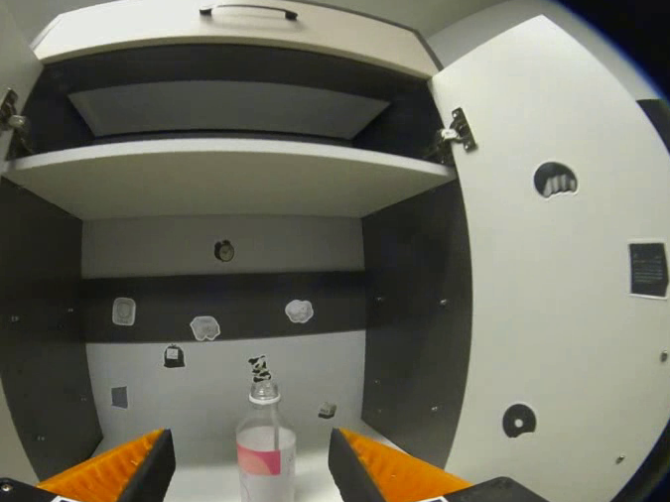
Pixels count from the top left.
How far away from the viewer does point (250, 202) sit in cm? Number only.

44

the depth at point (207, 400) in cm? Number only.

43

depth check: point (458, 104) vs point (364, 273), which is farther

point (364, 273)

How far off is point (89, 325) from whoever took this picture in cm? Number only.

37

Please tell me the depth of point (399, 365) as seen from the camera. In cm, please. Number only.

44

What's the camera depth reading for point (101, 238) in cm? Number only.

40

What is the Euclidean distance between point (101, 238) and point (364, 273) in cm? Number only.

45

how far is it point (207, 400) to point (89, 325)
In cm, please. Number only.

24

